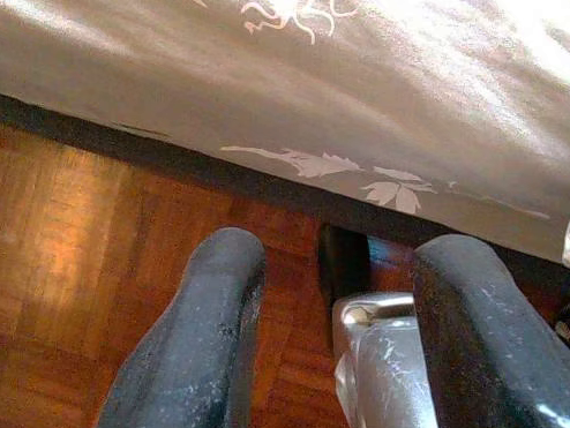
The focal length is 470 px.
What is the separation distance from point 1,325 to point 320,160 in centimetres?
64.8

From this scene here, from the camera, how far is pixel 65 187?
0.697 meters

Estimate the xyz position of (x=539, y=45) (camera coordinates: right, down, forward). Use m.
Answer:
(0.112, -0.074, 0.200)

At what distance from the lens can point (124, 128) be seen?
1.073 feet

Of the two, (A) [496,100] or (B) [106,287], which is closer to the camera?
(A) [496,100]

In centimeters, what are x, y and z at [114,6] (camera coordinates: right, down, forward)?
(-8.0, -9.7, 22.3)

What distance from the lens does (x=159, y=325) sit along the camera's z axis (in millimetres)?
68

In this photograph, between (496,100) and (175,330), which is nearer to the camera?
(175,330)

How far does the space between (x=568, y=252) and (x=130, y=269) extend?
597 mm

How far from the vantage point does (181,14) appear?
0.217 metres

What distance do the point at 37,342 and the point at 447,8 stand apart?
73.6cm

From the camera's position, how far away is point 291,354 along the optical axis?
0.693 metres

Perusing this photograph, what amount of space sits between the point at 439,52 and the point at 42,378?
747 millimetres

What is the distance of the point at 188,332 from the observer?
0.212ft

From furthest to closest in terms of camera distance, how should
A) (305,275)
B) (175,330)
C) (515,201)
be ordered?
1. (305,275)
2. (515,201)
3. (175,330)

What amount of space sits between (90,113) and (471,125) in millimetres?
235

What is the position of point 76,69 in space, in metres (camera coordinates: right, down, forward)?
(-0.113, -0.078, 0.258)

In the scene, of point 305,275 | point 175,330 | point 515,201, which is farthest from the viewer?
point 305,275

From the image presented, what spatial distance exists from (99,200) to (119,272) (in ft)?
0.365

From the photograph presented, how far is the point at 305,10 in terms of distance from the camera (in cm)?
20.4

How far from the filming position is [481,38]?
0.662 ft

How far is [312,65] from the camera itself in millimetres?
217
